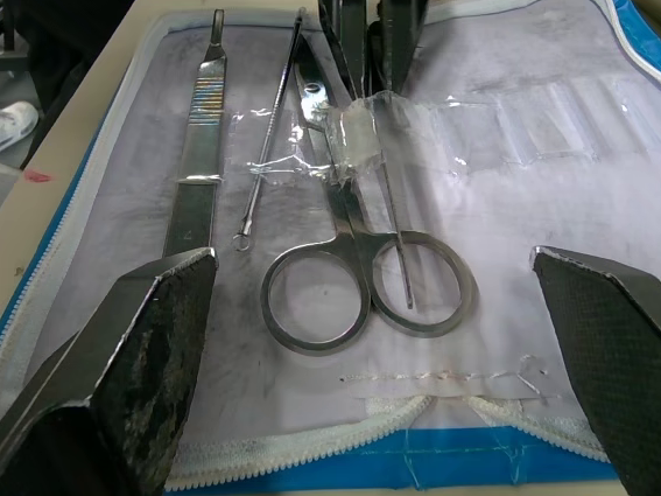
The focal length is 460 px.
Which of point 241,49 and point 414,336 is at the front, depth-wise?
[1] point 414,336
[2] point 241,49
1

Tell me the distance from the camera to the thin probe seen at 271,134.
[1] 38.7 centimetres
[2] 22.1 centimetres
[3] 7.2 centimetres
[4] 12.6 centimetres
4

From where this photo was taken, how far away is point 494,68?
[1] 20.1 centimetres
[2] 13.8 centimetres
[3] 9.5 centimetres
[4] 6.6 centimetres
2

What's the depth to point 205,465?
[1] 13.8 centimetres
[2] 25.0 centimetres
[3] 4.2 centimetres
[4] 7.6 centimetres
4

Can you tell me whether point 313,42 or point 527,349 is closer to the camera?
[1] point 527,349
[2] point 313,42
1

distance from camera to point 313,207?
[1] 2.3 centimetres
[2] 5.0 centimetres
[3] 11.0 centimetres
[4] 23.8 centimetres
3

